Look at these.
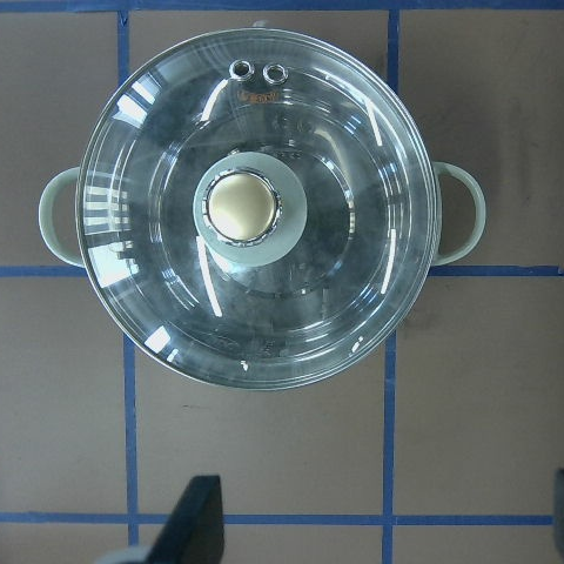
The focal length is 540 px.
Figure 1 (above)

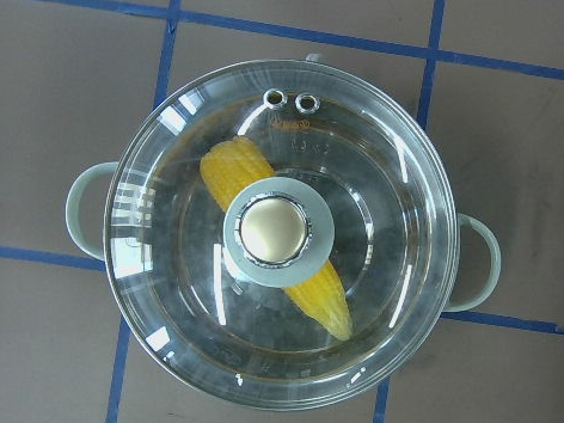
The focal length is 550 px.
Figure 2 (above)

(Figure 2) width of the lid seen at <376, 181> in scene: 24 cm.
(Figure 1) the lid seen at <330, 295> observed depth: 43 cm.
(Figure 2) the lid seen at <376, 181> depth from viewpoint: 42 cm.
